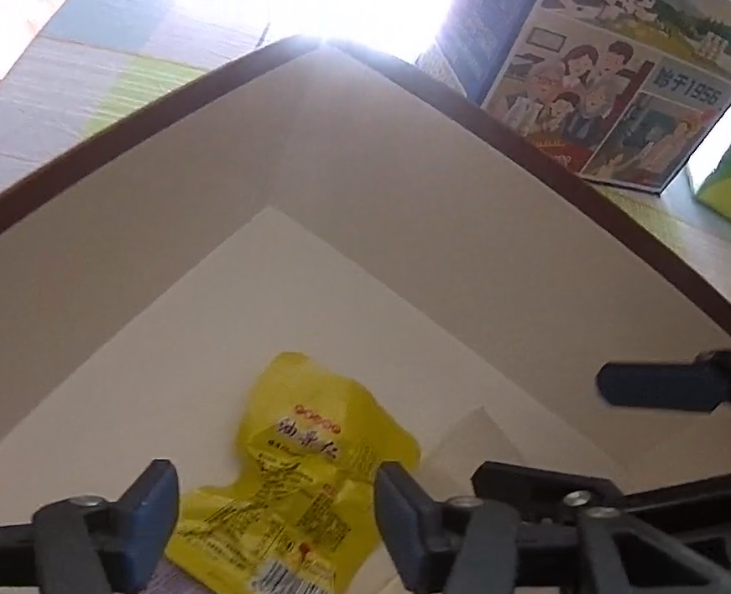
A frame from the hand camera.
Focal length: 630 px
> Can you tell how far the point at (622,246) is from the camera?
241 millimeters
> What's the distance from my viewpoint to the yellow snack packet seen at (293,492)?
229 millimeters
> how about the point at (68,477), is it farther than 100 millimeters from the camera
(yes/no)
Yes
